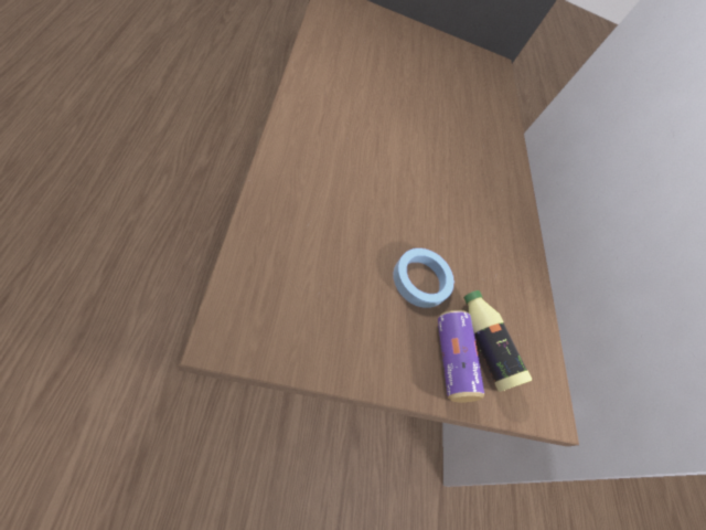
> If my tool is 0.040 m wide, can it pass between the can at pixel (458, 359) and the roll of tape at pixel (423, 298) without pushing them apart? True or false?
false
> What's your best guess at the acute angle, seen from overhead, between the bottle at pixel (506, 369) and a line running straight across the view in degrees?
71 deg
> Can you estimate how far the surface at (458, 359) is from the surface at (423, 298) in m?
0.114 m
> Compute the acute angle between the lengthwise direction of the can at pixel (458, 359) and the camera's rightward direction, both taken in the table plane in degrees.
89 deg
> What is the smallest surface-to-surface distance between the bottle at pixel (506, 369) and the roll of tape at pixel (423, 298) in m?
0.023 m
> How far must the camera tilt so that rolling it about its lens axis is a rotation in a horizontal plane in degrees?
35 deg
